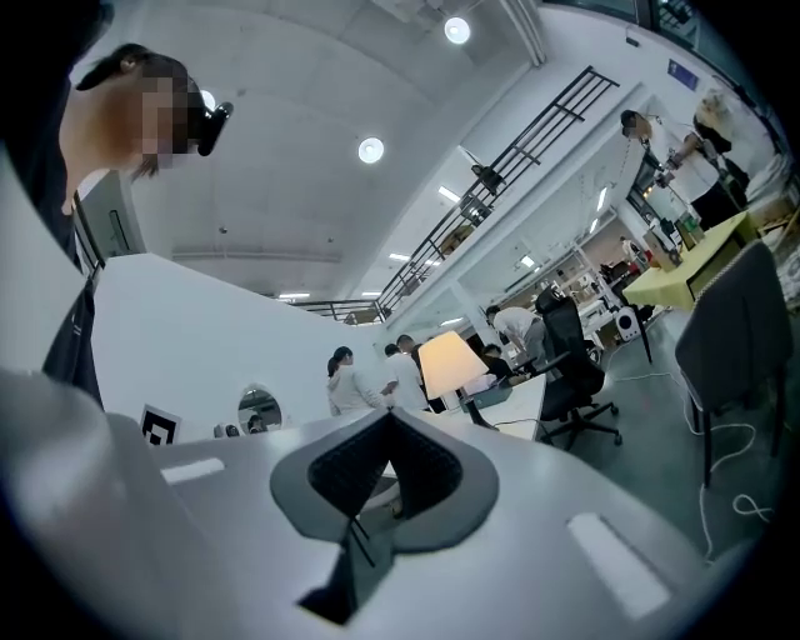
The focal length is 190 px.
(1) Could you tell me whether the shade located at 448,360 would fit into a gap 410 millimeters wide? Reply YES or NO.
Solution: YES
